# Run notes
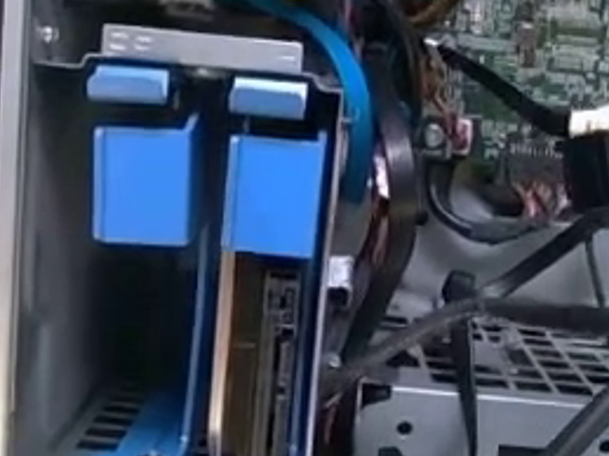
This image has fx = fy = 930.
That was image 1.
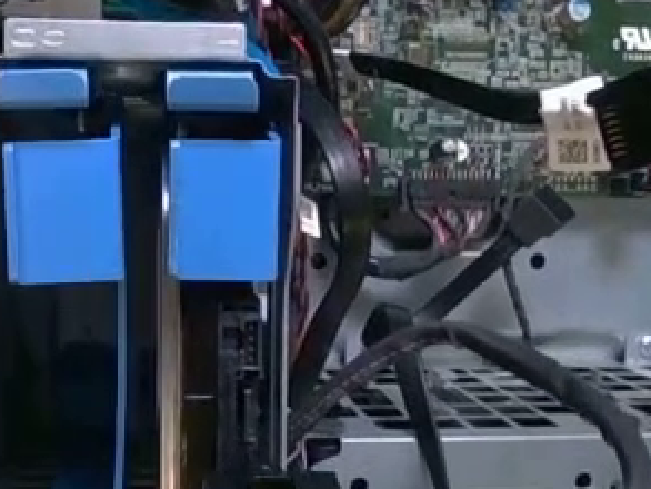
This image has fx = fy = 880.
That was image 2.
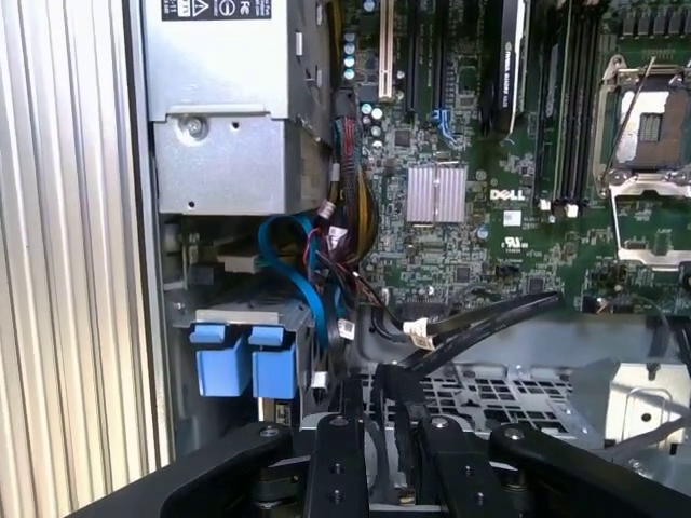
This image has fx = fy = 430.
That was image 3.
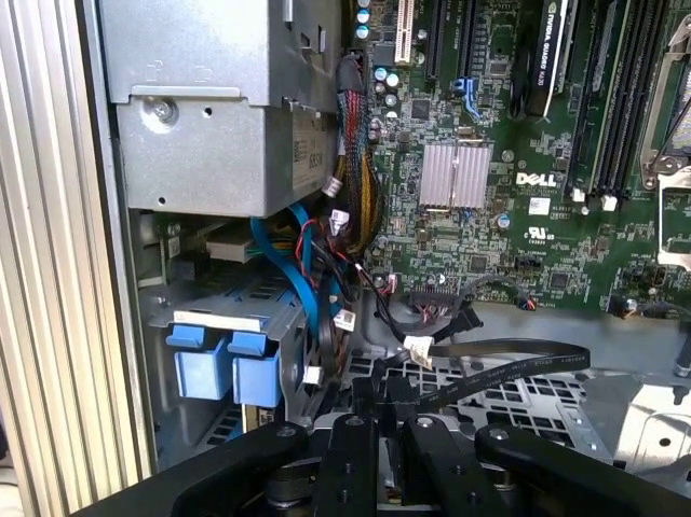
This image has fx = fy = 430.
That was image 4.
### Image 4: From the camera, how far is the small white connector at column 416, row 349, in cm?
approx. 22.5 cm

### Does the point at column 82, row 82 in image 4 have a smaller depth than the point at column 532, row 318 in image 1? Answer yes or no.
yes

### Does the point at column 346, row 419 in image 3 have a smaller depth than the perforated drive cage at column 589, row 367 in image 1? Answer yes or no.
yes

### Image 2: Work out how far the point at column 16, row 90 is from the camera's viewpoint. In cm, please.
approx. 14.8 cm

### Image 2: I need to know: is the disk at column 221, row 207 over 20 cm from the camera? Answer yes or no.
no

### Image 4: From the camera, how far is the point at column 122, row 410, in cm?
approx. 20.8 cm

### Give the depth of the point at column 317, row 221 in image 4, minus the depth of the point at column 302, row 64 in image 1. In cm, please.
3.7 cm

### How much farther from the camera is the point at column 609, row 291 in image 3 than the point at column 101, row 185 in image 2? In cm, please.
17.7 cm

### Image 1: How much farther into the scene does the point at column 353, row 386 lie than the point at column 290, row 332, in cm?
approx. 5.8 cm

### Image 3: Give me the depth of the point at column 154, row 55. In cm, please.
approx. 19.0 cm

